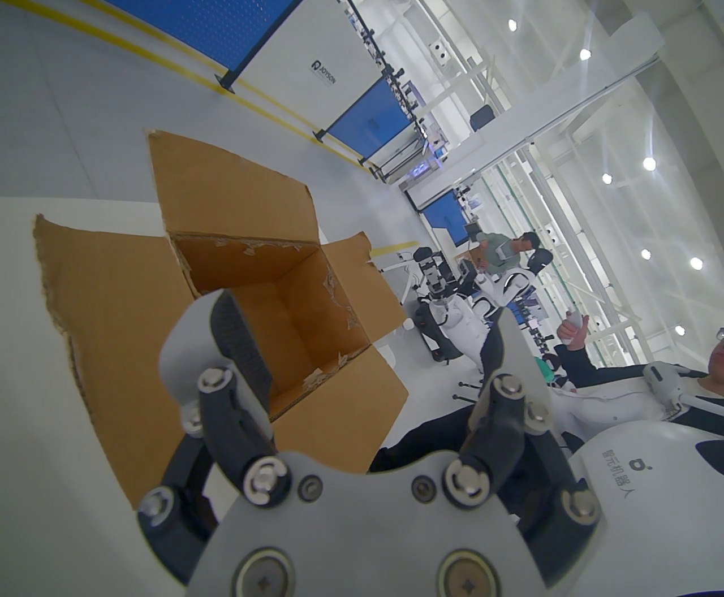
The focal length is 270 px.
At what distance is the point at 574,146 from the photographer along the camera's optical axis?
549.2cm

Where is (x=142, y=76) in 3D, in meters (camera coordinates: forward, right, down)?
(1.453, -1.243, -1.322)

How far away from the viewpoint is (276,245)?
0.450m

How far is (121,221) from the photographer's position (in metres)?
0.426

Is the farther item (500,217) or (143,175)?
(500,217)

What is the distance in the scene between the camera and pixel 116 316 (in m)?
0.240

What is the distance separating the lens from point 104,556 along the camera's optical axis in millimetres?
236

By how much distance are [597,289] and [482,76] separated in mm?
5392

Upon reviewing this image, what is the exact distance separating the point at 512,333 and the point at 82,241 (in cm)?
36.3

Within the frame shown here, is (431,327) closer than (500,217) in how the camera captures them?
Yes

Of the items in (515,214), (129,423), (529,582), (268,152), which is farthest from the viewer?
(515,214)

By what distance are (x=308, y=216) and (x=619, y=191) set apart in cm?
744.4

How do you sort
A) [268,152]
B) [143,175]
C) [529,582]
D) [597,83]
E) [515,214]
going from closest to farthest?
[529,582] → [143,175] → [268,152] → [597,83] → [515,214]

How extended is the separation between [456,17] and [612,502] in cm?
844.9

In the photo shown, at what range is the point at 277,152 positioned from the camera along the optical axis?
8.020 feet

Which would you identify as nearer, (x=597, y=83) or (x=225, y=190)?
(x=225, y=190)

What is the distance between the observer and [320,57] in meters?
2.440

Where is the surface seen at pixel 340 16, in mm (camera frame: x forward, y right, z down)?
(2172, -117, -2456)

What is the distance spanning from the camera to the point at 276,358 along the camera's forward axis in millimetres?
525

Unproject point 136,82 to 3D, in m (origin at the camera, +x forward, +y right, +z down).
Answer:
(1.404, -1.232, -1.241)

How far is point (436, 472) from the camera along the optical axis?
0.065 metres

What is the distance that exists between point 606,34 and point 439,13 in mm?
3338

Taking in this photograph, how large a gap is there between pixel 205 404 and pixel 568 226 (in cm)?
756.9
